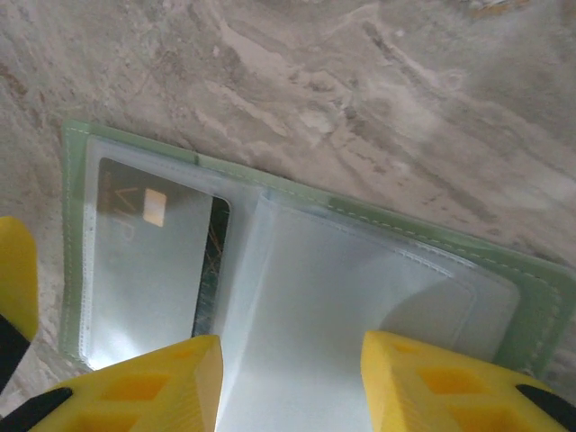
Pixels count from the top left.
Input: Depth of the surface at <23, 347> from the viewer?
Output: 111 mm.
Input: Which is further off, the surface at <541, 245> or the surface at <67, 122>?
Output: The surface at <67, 122>.
Input: how far away is the surface at <165, 243> from the camera in this shot
Output: 126 mm.
Input: Is the surface at <205, 136> more remote from the camera than the surface at <535, 371>? Write 1 for yes and 0 for no.
Output: 1
Input: Looking at this photo, what's the depth of the surface at <187, 348>?
Output: 82 mm.
Input: How far apart are the surface at <165, 243> and the surface at <535, 371> in real space, point to point?
Output: 115 mm.
Input: Determine the distance from the surface at <23, 347> to the surface at <541, 245>.
Output: 149 mm.
